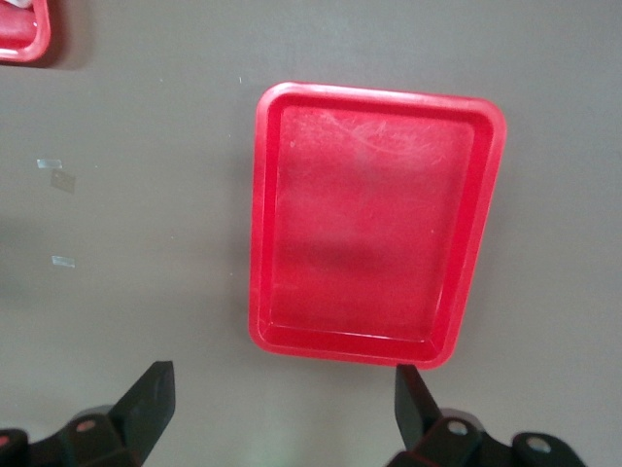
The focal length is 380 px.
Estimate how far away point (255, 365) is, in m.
0.538
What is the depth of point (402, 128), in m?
0.422
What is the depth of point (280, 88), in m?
0.393
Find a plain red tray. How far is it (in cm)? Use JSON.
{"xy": [374, 219], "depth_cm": 45.7}
